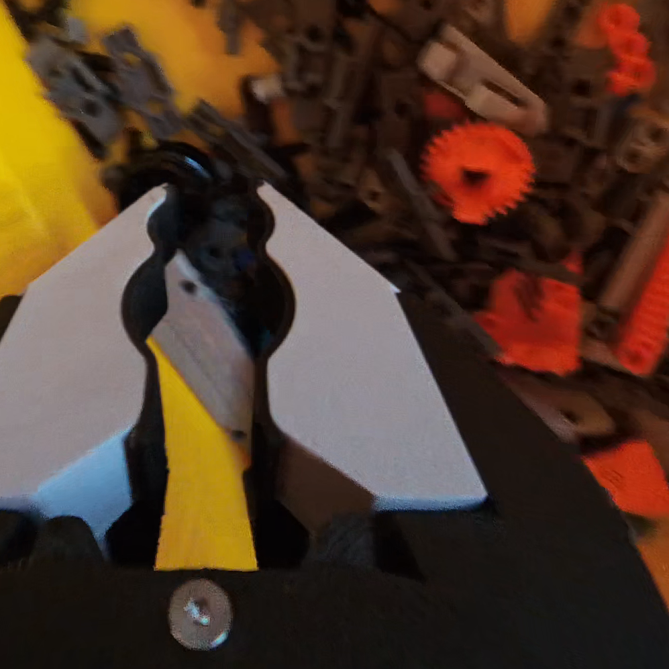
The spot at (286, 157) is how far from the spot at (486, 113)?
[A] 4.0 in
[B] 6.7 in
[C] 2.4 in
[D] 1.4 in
C
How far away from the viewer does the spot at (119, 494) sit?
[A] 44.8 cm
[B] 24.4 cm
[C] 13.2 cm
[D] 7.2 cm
D
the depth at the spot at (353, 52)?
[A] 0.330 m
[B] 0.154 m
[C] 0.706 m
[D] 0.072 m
B
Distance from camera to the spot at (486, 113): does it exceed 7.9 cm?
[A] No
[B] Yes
B
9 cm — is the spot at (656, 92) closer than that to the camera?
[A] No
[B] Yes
A
